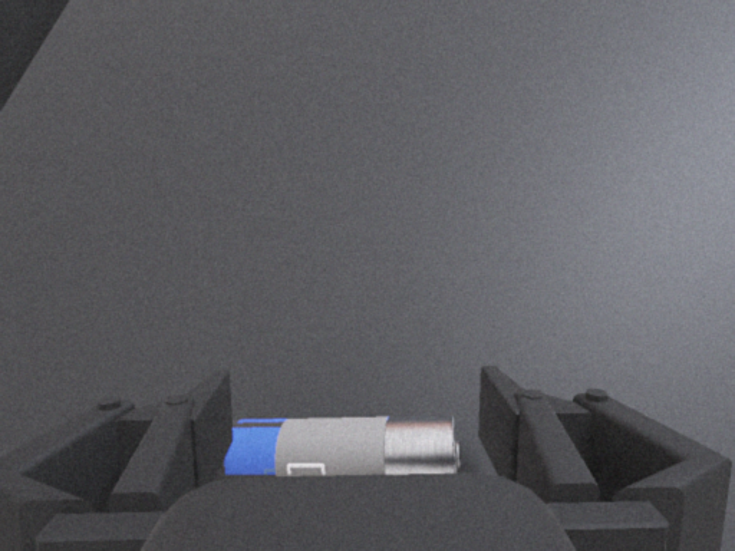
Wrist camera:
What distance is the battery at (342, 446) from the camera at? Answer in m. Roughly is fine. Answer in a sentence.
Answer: The camera is separated from the battery at (342, 446) by 0.13 m.
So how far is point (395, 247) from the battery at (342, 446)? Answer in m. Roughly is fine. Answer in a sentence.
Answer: The distance of point (395, 247) from the battery at (342, 446) is about 0.08 m.
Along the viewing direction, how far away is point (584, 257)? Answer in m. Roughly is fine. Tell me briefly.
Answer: The depth of point (584, 257) is 0.17 m.
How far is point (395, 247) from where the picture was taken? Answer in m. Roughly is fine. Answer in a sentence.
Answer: From the viewpoint of this photo, point (395, 247) is 0.19 m away.
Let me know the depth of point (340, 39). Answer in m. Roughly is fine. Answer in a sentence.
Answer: In this image, the depth of point (340, 39) is roughly 0.27 m.
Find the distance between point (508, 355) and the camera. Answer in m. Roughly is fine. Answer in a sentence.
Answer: As far as I can tell, point (508, 355) is 0.16 m from the camera.
